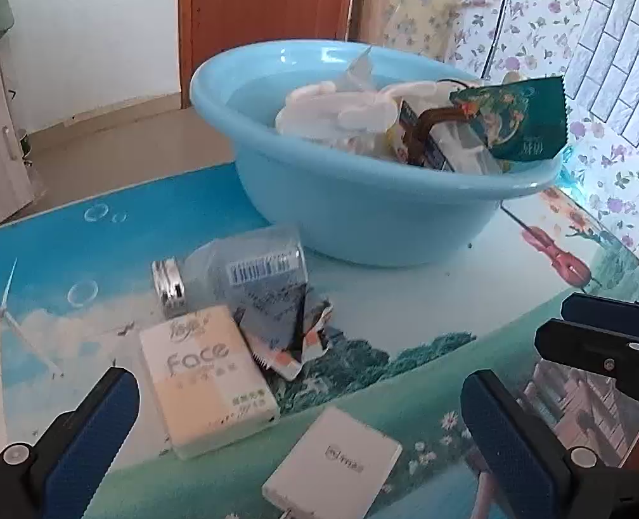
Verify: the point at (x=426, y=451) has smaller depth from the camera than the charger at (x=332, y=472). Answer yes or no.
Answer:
no
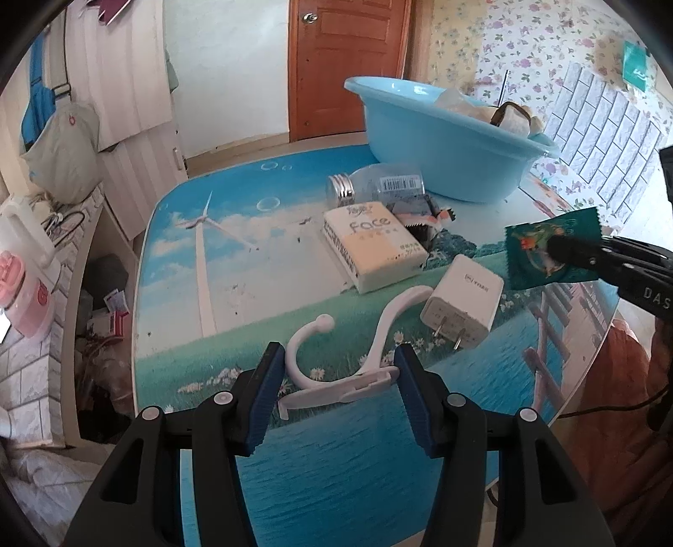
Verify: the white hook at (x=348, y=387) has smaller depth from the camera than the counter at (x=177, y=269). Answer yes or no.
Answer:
yes
